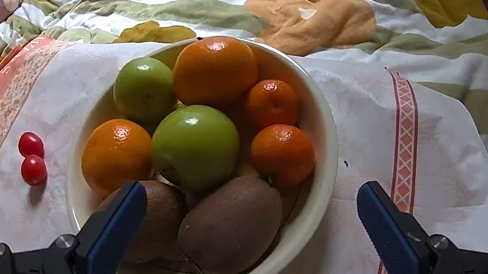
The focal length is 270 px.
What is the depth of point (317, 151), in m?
0.160
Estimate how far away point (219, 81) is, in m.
0.172
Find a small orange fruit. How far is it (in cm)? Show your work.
Location: (282, 151)
Edge pixels: (251, 159), (313, 150)
Size in pixels = √((313 - 251)² + (159 - 150)²) = 63 px
Actual size ≈ 3.6 cm
Distance = focal length · actual size / size in pixels = 270 · 3.6 / 63 = 15.4 cm
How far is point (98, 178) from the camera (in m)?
0.151
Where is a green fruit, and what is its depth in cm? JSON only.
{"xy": [196, 142], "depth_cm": 14.6}
